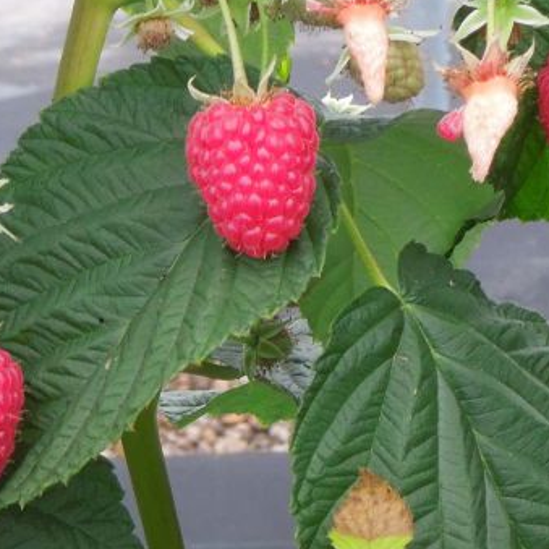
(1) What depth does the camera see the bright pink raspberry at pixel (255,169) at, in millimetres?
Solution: 528
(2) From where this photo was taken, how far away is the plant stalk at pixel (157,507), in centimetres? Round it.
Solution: 62
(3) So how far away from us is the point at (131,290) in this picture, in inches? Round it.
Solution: 22
